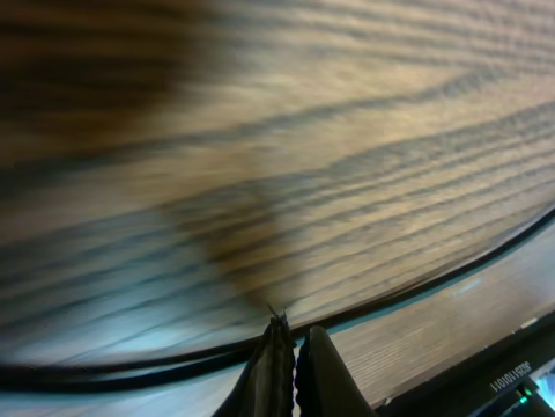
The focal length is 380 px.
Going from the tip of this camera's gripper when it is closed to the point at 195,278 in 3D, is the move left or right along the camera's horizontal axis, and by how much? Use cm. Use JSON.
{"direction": "left", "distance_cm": 2.4}

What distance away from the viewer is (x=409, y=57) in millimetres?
68

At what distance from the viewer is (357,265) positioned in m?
0.107

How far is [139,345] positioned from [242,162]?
0.049m

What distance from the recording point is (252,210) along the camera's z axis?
0.074m

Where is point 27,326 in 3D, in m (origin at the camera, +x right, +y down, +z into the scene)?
(-0.043, 0.020, 0.068)

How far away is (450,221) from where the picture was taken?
0.118 meters

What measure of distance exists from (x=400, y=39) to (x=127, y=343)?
8.2 centimetres

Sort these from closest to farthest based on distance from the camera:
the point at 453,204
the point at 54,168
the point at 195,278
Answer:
1. the point at 54,168
2. the point at 195,278
3. the point at 453,204

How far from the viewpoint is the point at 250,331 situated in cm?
10.2

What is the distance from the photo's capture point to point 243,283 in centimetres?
8.8

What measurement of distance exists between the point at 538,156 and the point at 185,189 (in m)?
0.118

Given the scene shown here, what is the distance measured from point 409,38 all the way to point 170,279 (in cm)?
6.4

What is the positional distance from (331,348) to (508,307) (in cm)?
20.2

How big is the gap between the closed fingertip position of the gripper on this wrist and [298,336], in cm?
2.3

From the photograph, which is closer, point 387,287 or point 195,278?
point 195,278

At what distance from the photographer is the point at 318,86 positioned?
2.48 inches

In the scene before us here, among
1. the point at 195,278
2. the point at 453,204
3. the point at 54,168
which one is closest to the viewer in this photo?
the point at 54,168

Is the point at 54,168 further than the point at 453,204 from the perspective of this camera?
No

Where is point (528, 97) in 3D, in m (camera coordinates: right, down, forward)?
(0.067, -0.030, 0.095)

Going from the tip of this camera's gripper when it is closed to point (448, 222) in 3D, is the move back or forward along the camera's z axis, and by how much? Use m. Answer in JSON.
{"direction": "forward", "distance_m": 0.023}

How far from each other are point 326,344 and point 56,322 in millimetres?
52

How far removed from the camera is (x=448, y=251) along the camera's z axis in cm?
13.1

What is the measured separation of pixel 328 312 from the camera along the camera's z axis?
117 millimetres

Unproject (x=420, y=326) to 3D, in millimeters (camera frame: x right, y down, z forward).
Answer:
(65, 53, 165)

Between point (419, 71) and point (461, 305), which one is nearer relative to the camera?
point (419, 71)

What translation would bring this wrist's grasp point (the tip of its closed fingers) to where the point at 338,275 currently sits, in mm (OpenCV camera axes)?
(10, -16, 11)
